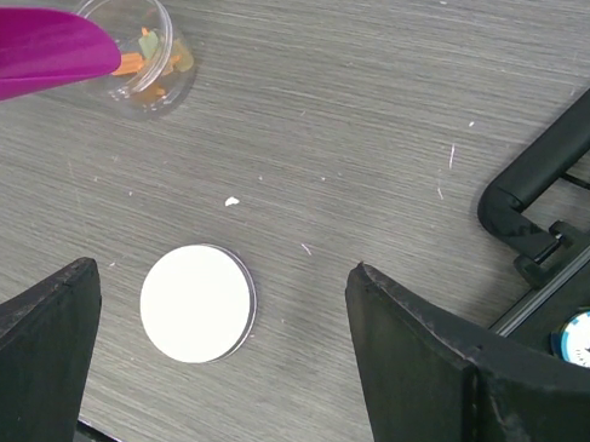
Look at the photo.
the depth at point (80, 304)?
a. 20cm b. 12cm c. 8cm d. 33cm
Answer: b
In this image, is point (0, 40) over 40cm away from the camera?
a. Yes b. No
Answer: b
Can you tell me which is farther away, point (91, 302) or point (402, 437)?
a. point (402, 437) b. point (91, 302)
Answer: b
